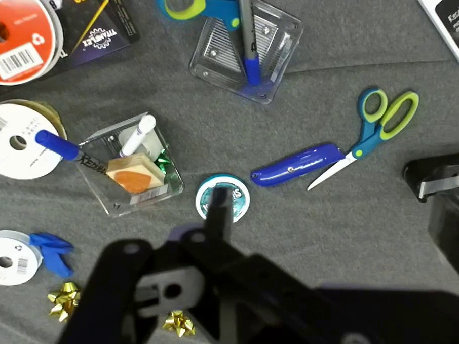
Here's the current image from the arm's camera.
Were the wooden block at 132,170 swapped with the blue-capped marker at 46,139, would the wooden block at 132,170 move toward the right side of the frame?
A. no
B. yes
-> A. no
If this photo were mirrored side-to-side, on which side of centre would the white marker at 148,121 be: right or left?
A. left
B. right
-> B. right
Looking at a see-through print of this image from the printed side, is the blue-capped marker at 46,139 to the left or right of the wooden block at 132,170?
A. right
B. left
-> B. left
